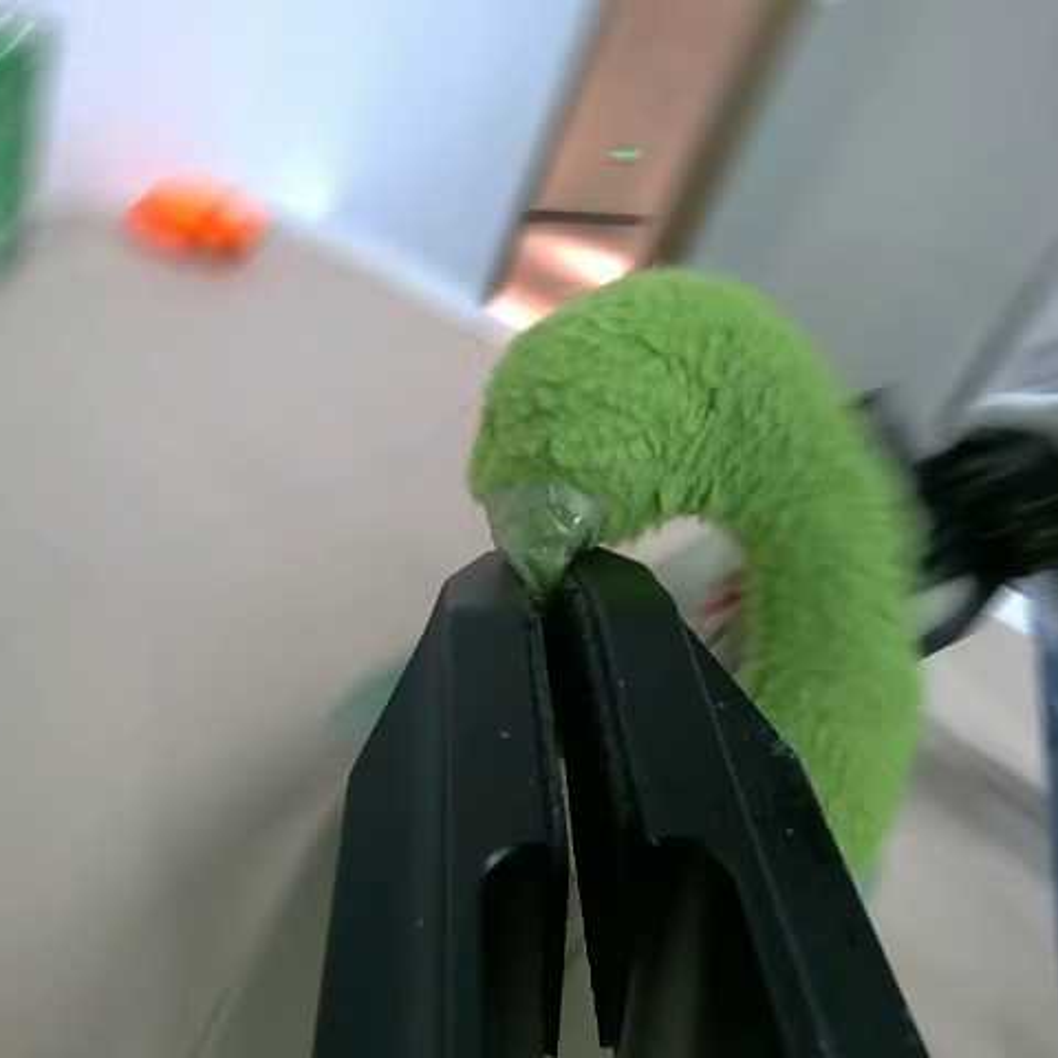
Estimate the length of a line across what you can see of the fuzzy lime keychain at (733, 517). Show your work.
Real span ≈ 6.1 cm
Opposite edges: (523, 334), (916, 678)
Span in the image = sqrt((916 - 523)^2 + (678 - 334)^2) = 522 px
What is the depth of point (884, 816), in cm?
10.0
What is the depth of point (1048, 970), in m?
0.339
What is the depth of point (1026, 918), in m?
0.361
